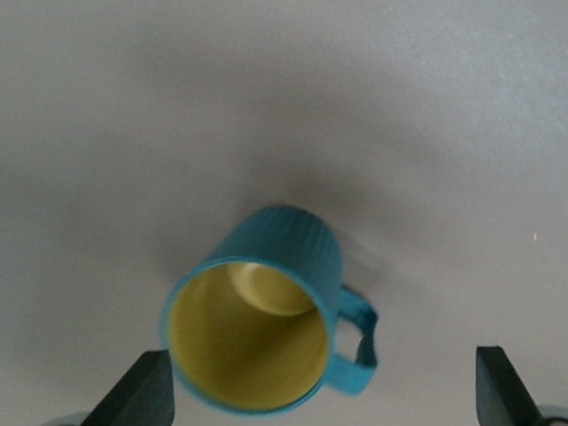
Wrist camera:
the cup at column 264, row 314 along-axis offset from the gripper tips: 156mm
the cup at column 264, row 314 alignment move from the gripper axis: left: 47mm, down: 50mm
